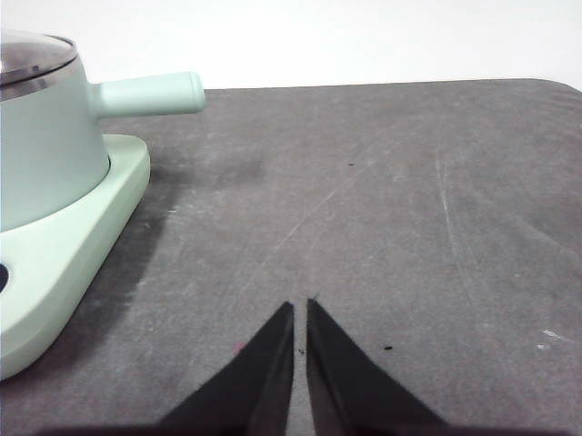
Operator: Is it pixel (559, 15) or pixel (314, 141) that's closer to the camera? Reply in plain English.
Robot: Between pixel (314, 141) and pixel (559, 15), the nearer to the camera turns out to be pixel (314, 141).
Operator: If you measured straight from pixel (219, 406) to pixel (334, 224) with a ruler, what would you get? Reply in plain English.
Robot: A straight line from pixel (219, 406) to pixel (334, 224) would be 29.9 centimeters long.
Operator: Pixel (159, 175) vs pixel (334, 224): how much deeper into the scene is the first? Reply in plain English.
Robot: The camera's distance to pixel (159, 175) is greater than its distance to pixel (334, 224) by 8.3 centimeters.
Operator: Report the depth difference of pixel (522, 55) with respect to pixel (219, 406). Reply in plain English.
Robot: The camera's distance to pixel (522, 55) is greater than its distance to pixel (219, 406) by 61.0 centimeters.
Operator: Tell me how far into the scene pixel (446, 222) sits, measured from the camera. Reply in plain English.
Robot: The photo places pixel (446, 222) at a depth of 36.4 centimeters.
